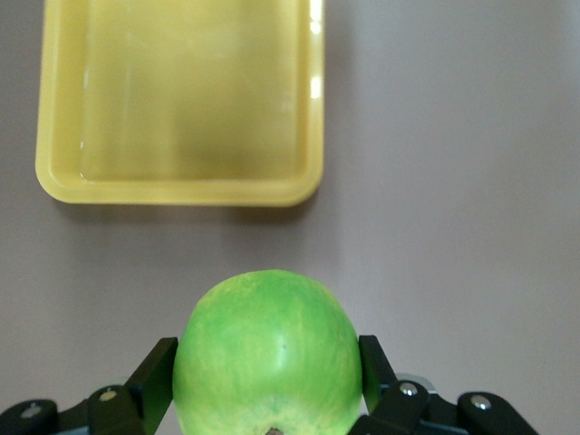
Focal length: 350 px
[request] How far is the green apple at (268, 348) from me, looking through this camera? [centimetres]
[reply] 12.1 cm.
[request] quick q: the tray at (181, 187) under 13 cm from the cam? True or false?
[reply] False.
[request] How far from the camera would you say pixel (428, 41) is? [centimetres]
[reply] The camera is 34.3 cm from pixel (428, 41).
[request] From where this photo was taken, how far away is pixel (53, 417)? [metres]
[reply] The depth is 0.100 m.
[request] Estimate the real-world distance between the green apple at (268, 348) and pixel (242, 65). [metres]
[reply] Roughly 0.301 m in a straight line.
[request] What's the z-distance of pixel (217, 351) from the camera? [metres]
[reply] I'd estimate 0.124 m.
